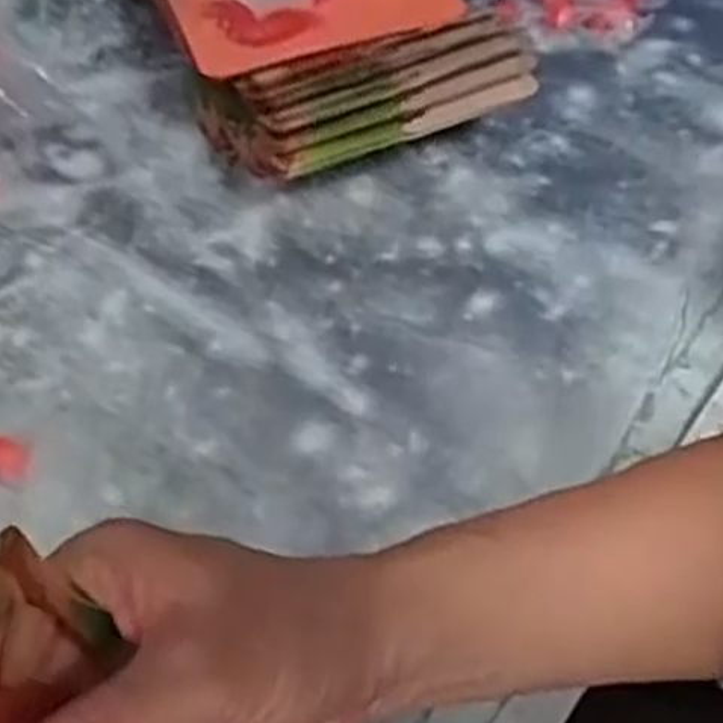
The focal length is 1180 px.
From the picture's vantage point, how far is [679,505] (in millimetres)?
390

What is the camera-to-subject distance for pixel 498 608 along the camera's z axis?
13.99 inches

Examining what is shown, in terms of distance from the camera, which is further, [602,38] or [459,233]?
[602,38]

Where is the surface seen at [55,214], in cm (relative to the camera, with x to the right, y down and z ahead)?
(-17.5, -8.4, 66.5)

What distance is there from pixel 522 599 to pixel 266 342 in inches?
11.43

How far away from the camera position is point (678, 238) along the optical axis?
0.67 meters

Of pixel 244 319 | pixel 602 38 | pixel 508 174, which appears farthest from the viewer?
pixel 602 38

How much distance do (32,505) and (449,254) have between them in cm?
26.2

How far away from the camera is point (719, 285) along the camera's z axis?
0.65m

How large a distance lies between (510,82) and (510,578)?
35.4 cm

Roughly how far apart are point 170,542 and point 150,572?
0.01 meters

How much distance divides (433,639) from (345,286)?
325 mm

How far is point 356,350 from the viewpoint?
2.033 ft

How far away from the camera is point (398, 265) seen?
0.65 meters

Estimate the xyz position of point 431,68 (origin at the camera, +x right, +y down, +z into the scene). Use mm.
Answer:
(38, -157, 632)

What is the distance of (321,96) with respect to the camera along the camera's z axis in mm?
608

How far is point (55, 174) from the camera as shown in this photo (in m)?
0.69

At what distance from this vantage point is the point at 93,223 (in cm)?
66.0

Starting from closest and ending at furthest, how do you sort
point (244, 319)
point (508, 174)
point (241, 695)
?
point (241, 695) < point (244, 319) < point (508, 174)

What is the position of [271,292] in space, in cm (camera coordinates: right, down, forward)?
(-4.9, -3.7, 63.4)

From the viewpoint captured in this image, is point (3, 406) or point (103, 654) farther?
point (3, 406)

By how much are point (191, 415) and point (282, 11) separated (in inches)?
9.29

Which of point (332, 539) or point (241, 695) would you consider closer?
point (241, 695)
